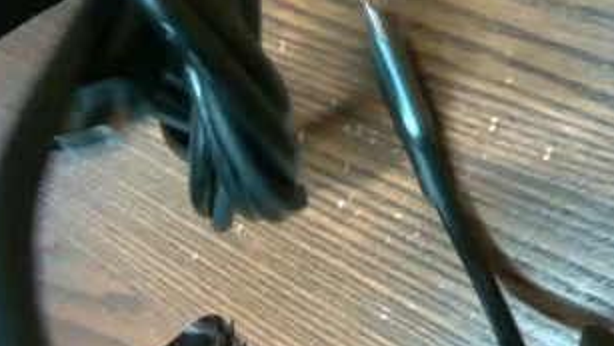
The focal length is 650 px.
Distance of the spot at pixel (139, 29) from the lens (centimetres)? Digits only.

11.1

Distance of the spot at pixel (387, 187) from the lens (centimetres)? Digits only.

15.1

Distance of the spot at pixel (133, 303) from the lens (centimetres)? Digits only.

23.6

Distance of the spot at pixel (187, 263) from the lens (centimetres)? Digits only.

21.1

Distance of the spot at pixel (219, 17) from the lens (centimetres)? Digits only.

10.8

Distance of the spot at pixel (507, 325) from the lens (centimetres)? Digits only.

13.8

